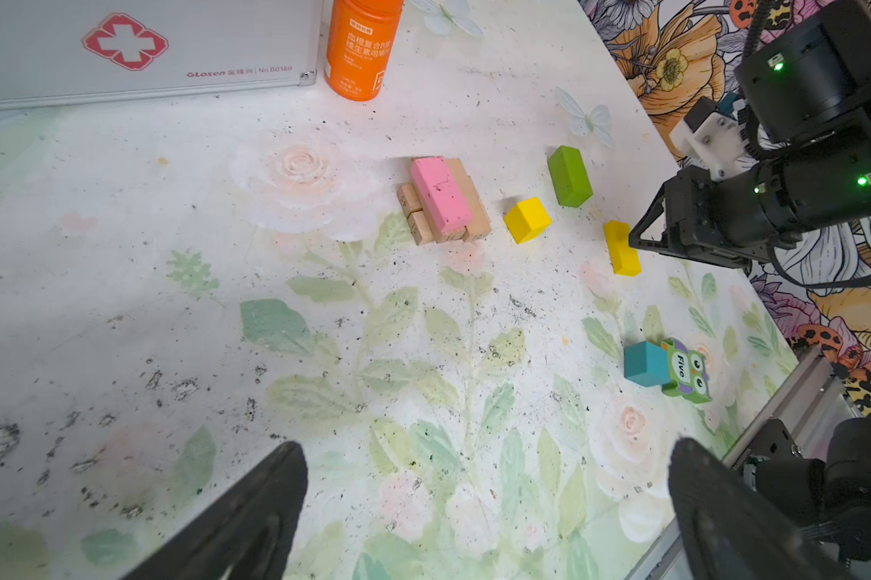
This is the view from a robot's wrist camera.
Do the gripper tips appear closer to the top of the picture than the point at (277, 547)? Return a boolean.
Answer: True.
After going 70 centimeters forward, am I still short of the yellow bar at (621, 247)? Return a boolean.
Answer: false
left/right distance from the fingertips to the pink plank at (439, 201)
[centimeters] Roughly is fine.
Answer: About 4 centimeters to the left.
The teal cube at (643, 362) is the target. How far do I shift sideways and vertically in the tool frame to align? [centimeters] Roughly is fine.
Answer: The alignment correction needed for the teal cube at (643, 362) in the gripper's frame is 15 centimeters to the right and 17 centimeters down.
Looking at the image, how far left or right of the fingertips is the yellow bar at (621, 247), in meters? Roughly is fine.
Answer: Best guess: 0.16 meters to the right.
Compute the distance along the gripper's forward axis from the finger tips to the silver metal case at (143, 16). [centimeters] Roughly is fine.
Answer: 21 centimeters ahead.
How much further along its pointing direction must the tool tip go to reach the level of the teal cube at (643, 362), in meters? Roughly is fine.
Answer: Approximately 0.22 meters.
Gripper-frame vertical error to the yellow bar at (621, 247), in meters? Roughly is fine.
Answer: The gripper's vertical error to the yellow bar at (621, 247), expressed in its own frame, is 0.10 meters down.
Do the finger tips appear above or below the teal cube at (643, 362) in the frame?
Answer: In the frame, the finger tips are below the teal cube at (643, 362).
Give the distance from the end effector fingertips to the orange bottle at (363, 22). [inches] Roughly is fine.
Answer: I'd put it at 13 inches.
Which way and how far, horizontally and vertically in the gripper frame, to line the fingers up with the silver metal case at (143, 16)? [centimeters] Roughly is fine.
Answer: It's 21 centimeters to the left and 10 centimeters up in the gripper's frame.
